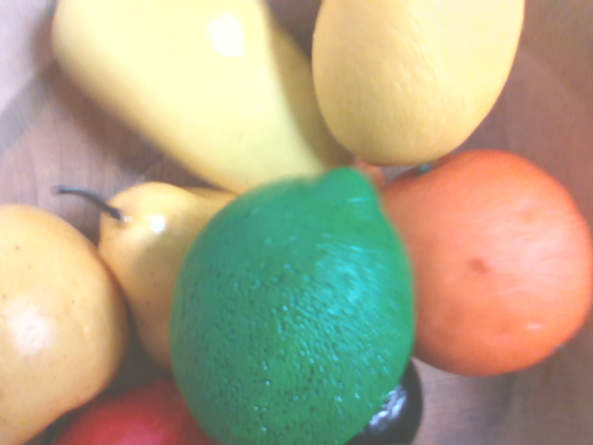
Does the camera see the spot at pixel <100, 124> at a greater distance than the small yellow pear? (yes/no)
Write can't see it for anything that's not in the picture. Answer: Yes
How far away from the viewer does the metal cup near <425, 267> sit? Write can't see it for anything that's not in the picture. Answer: can't see it
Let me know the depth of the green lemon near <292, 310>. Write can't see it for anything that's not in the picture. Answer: Roughly 4.9 in
